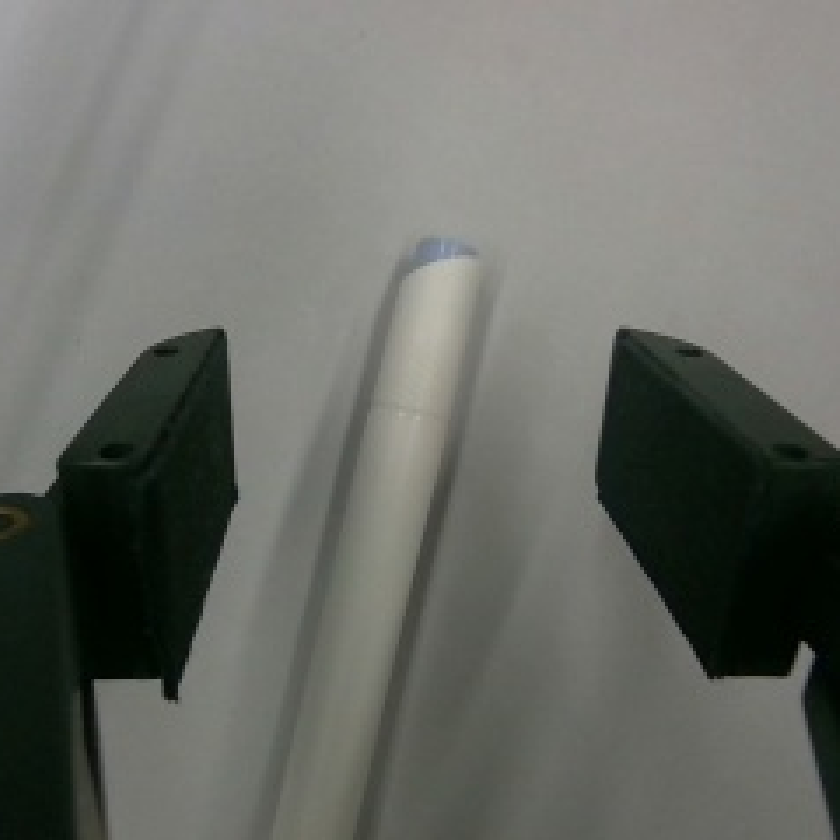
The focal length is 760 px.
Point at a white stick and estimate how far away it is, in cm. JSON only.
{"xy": [407, 428], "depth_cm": 11.6}
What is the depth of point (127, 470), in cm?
7.2
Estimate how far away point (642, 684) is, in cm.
12.3
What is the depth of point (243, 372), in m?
0.129
